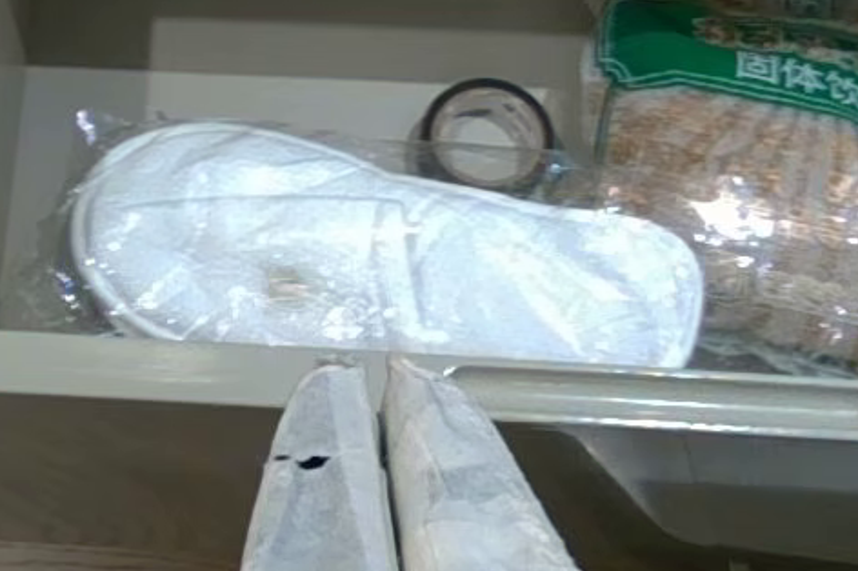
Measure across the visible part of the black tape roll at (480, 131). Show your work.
True span ≈ 6.7 cm
Edges: (422, 120), (556, 147)
Apparent span = √((556 − 422)² + (147 − 120)²) = 137 px
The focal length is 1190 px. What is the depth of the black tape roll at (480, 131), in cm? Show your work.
Distance from the camera = focal length × true span / apparent span = 1190 × 6.7 / 137 = 58.2 cm
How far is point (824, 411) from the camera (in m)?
0.332
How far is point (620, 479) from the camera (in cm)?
37.3
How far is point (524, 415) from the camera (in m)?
0.338
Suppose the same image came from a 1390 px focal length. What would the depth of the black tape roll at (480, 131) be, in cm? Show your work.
Distance from the camera = focal length × true span / apparent span = 1390 × 6.7 / 137 = 68.0 cm
